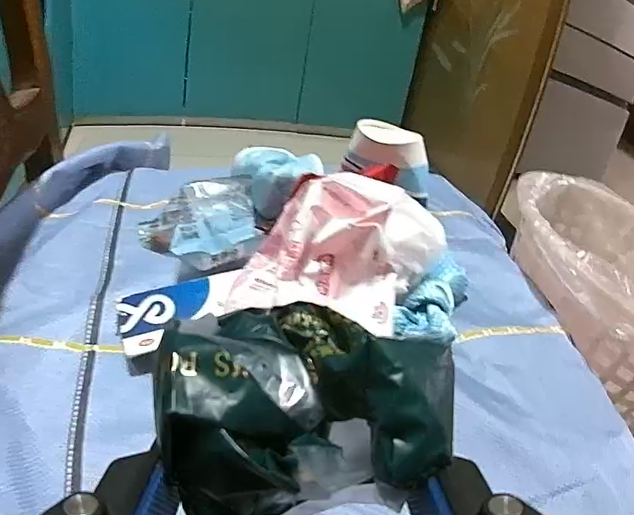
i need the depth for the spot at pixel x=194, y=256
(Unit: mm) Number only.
277

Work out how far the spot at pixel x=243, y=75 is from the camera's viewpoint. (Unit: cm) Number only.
158.4

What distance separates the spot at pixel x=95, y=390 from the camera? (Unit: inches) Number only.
8.4

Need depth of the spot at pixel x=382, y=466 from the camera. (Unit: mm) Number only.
83

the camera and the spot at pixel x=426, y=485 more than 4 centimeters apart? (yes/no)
yes

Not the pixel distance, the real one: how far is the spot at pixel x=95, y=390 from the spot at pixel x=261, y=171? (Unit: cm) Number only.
18.8

